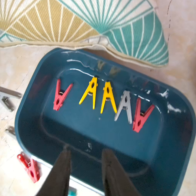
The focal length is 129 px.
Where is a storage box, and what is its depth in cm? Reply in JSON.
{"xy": [168, 153], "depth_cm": 20.1}
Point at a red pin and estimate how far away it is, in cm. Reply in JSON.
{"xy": [29, 167], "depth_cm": 23.3}
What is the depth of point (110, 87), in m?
0.245
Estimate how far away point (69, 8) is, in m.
0.149
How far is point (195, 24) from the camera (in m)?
0.268
